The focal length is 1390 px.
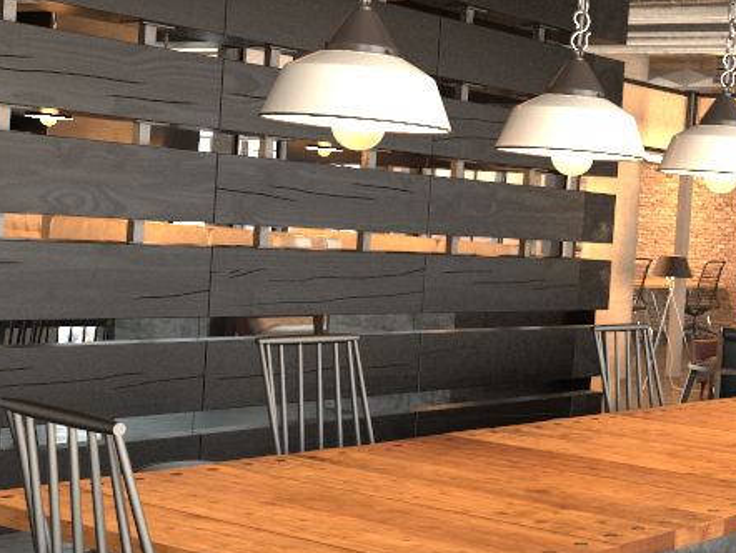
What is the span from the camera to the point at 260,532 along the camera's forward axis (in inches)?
108

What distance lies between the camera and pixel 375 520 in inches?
112

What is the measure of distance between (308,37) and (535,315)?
2.11 meters

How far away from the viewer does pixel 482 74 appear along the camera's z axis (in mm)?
7199

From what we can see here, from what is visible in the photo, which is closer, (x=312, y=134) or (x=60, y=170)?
(x=60, y=170)

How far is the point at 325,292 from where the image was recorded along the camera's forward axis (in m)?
6.61

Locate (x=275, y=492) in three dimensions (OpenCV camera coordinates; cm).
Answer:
(-18, 45, 311)

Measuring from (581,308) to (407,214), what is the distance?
1476 mm

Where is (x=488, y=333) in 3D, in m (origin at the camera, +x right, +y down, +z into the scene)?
(0.61, 0.30, 7.38)

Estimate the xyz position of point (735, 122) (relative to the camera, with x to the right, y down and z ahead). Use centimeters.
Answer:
(97, -43, 371)

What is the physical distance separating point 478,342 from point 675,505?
434 cm

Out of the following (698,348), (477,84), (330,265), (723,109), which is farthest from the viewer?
(698,348)

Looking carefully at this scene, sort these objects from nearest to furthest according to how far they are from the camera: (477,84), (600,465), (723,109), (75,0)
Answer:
1. (600,465)
2. (723,109)
3. (75,0)
4. (477,84)

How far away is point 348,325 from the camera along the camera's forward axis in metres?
6.80

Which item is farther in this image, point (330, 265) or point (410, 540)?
point (330, 265)

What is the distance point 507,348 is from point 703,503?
4.47m

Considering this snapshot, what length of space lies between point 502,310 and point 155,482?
14.4ft

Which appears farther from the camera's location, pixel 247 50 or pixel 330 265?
pixel 247 50

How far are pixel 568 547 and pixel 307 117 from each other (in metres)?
1.03

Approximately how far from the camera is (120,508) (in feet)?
8.14

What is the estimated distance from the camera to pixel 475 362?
24.0 ft

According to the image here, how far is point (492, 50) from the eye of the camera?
23.7 feet

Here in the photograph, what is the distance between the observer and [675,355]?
13.1 metres
